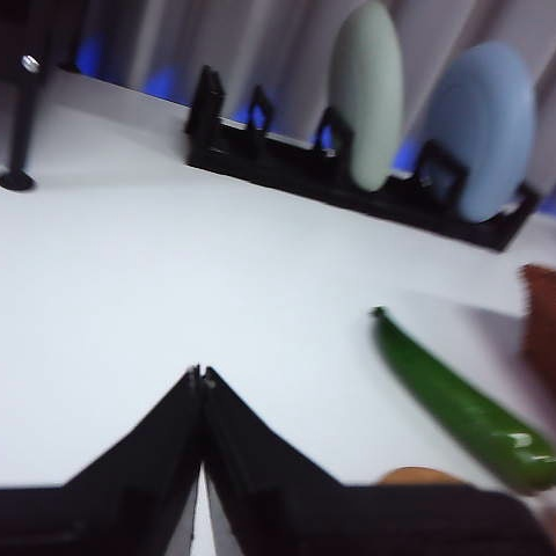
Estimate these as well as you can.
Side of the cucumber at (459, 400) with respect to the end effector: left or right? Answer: right
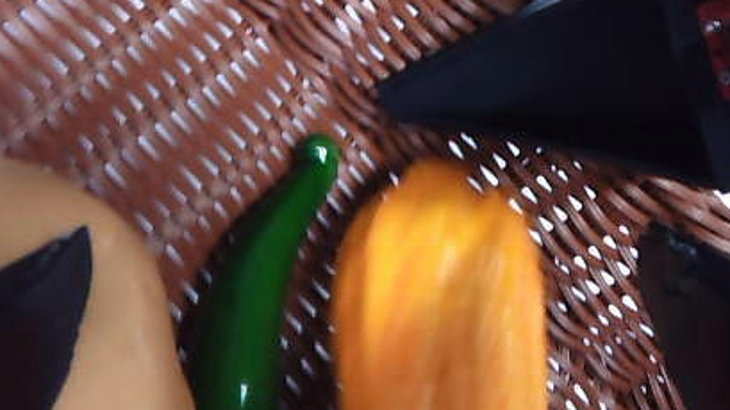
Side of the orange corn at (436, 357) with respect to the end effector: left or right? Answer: right
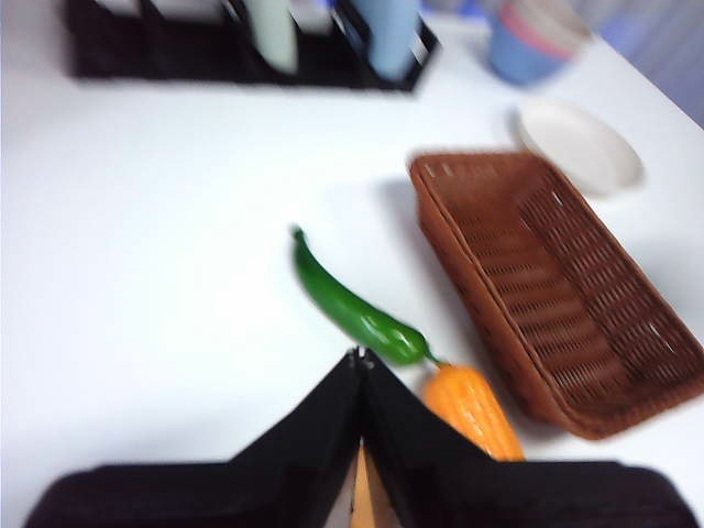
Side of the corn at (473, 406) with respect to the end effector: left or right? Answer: right
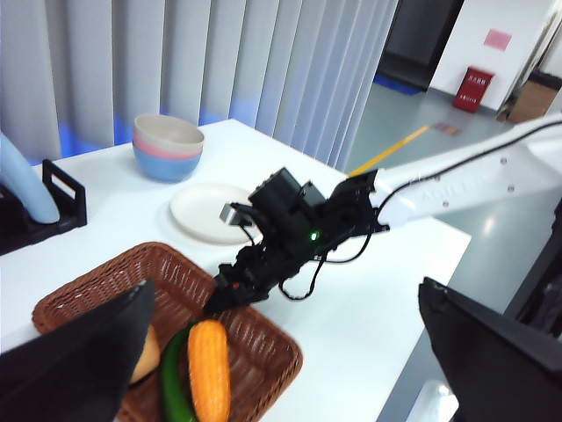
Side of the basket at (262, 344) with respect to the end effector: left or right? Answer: left
